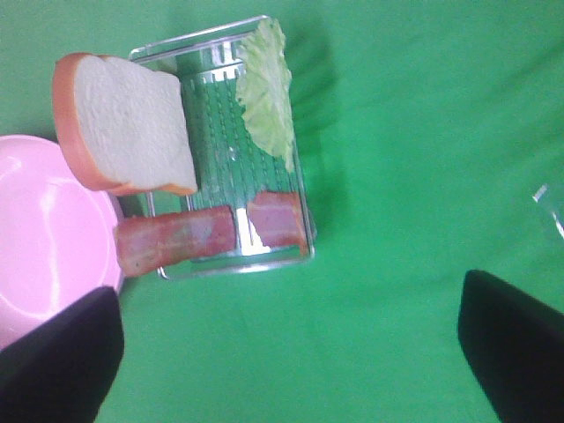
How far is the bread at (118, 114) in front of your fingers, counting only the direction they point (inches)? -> 8.6
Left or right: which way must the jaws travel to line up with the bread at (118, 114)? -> left
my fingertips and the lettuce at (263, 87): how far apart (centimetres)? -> 28.1
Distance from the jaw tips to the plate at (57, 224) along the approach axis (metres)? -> 0.299
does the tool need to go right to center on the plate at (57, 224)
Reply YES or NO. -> NO
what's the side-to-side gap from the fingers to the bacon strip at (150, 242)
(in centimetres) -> left 10.1
